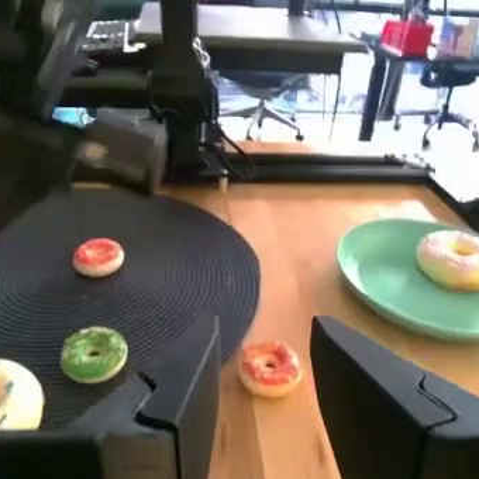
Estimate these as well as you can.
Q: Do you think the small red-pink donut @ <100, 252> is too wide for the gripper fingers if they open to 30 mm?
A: Yes
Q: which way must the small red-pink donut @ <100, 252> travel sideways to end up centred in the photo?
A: Right
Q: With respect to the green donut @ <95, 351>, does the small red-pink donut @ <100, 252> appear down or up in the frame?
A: Up
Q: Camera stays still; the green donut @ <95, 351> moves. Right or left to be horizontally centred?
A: Right
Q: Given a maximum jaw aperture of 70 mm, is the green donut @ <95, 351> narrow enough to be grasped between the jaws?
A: Yes
